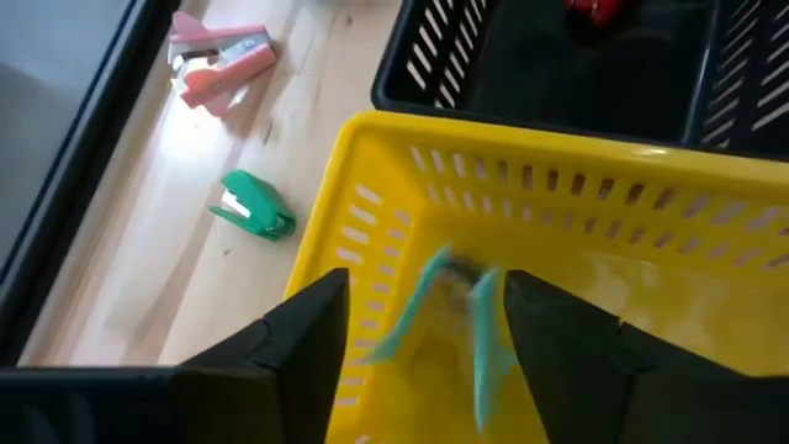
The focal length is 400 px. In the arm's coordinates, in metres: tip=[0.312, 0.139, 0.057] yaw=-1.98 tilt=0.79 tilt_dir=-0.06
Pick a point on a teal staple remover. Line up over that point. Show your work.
Teal staple remover: at (485, 338)
Spot straight below the gripper: (466, 320)
Gap right in the image ≈ 0.007 m
Gap up in the image ≈ -0.008 m
Image right, in the arm's axes = (cos(yaw), sin(yaw)) = (cos(-1.98), sin(-1.98)) = (-0.398, -0.917)
Image up, in the arm's axes = (-sin(yaw), cos(yaw)) = (0.917, -0.398)
Move = gap right · image right + gap up · image up = 0.007 · (-0.398, -0.917) + (-0.008) · (0.917, -0.398) = (-0.010, -0.003) m
Target = tip + move = (0.312, 0.139) + (-0.010, -0.003) = (0.302, 0.136) m
Length of the move = √((-0.010)² + (-0.003)²) = 0.010 m
Lined up already (within 0.02 m)? 0.010 < 0.02, so yes
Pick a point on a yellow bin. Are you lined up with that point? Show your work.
Yellow bin: at (641, 234)
Spot straight below the gripper: (466, 320)
Gap right in the image ≈ 0.060 m
Gap up in the image ≈ 0.020 m
Image right, in the arm's axes = (cos(yaw), sin(yaw)) = (cos(-1.98), sin(-1.98)) = (-0.398, -0.917)
Image up, in the arm's axes = (-sin(yaw), cos(yaw)) = (0.917, -0.398)
Move = gap right · image right + gap up · image up = 0.060 · (-0.398, -0.917) + 0.020 · (0.917, -0.398) = (-0.006, -0.063) m
Target = tip + move = (0.312, 0.139) + (-0.006, -0.063) = (0.306, 0.076) m
Length of the move = √((-0.006)² + (-0.063)²) = 0.063 m
Lined up (within 0.02 m)? 0.063 ≥ 0.02, so no
